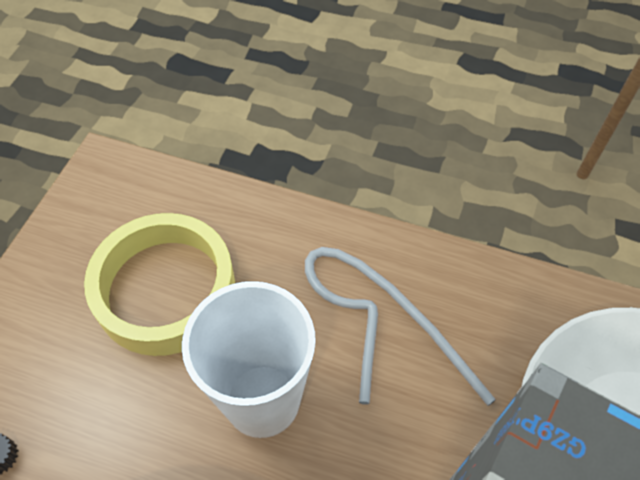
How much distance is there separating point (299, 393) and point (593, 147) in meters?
1.274

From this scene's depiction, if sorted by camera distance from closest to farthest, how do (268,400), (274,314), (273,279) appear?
(268,400) → (274,314) → (273,279)

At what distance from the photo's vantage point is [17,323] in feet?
1.409

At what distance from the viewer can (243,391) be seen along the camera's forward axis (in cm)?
40.1

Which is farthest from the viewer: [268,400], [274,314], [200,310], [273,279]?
[273,279]

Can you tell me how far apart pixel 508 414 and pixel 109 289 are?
305 mm

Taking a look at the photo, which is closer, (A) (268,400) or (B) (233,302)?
(A) (268,400)

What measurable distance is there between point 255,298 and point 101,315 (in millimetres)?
118

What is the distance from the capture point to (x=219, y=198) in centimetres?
48.3

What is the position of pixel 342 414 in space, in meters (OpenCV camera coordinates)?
(0.014, 0.106, 0.398)

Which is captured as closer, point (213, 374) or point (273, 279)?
point (213, 374)

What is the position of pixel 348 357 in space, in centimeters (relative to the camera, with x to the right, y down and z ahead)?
(1.8, 7.5, 41.7)

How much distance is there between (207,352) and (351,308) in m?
0.115

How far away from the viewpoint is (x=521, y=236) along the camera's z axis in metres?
1.428

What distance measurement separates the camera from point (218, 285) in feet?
1.370

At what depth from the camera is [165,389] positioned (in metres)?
0.406

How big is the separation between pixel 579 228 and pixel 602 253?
73 mm

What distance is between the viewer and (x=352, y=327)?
42.8 cm

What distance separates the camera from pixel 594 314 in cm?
40.6

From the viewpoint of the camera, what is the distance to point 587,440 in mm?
189

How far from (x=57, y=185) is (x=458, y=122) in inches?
49.63

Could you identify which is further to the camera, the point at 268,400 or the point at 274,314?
the point at 274,314

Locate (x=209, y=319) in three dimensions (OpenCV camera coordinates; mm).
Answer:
(-58, 42, 343)
